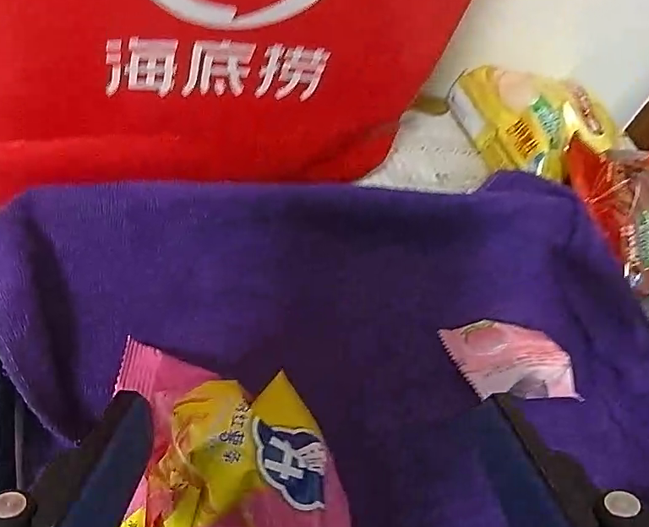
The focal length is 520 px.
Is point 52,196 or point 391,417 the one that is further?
point 391,417

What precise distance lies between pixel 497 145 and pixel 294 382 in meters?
0.240

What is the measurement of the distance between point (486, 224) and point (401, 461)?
151mm

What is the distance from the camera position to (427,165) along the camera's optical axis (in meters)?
0.361

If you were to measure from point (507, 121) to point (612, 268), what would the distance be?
0.435ft

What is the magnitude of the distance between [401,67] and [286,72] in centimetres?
5.8

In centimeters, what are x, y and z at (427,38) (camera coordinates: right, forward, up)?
(4.9, 22.6, 10.6)

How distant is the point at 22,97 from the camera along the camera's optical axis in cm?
18.6

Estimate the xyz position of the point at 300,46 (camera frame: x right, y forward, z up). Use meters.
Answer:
(-0.010, 0.209, 0.093)

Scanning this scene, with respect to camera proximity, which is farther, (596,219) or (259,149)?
(596,219)

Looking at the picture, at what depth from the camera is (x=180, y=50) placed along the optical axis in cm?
19.3

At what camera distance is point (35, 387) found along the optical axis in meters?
0.169

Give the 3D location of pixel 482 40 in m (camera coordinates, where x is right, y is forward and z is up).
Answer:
(0.133, 0.395, 0.187)

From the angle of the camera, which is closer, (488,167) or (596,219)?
(596,219)

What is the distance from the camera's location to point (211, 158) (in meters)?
0.250

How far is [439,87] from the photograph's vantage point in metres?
0.421

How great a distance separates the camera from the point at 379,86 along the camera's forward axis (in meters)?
0.244

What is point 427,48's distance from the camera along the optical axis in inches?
9.12

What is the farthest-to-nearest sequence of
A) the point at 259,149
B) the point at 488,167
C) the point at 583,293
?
the point at 488,167
the point at 583,293
the point at 259,149

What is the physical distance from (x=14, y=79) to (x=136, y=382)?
0.135 meters

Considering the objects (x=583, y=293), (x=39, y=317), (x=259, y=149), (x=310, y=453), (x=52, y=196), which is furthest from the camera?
(x=583, y=293)

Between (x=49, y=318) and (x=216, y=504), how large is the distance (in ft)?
0.364

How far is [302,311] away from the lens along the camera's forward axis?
25.1 centimetres
